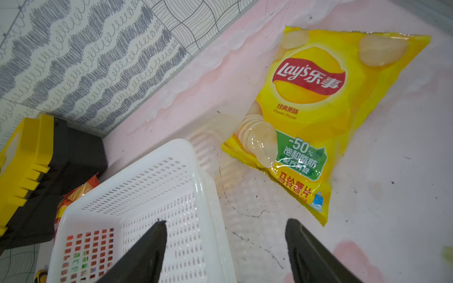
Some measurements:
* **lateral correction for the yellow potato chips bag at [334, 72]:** Right.
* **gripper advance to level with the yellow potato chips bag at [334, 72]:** 0.136 m.
